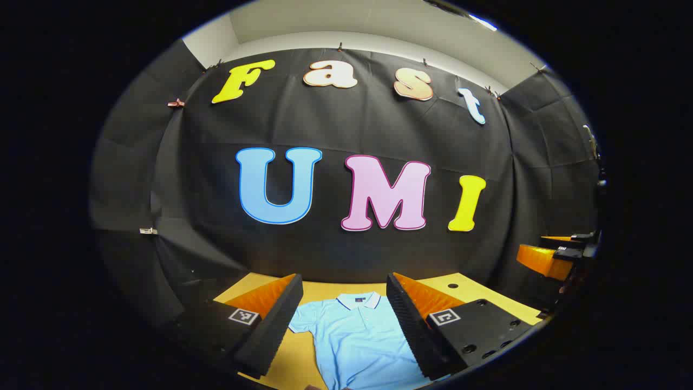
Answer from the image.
Find the depth of point 217,254. I need it in m. No need to be exact. Just the number.
Answer: 0.59
how far away is point 448,256 from the table @ 460,290
I need it in m. No need to be exact. Just the number.
Answer: 0.21
So how far away from us is point 418,209 in this picture, in m? No need to be exact. Just the number.
Answer: 0.66
From this vantage point, how far off is point 361,289, in m? No need to be exact. Just the number.
Answer: 0.67
Point 448,256 and point 270,116: which of them is farther from the lens?
Answer: point 448,256
is the camera less than 1 metre away from the table @ 460,290
(Y/N)
Answer: Y
how far away is point 262,85 from the camera in this shot
I need it in m. No need to be exact. Just the number.
Answer: 0.54
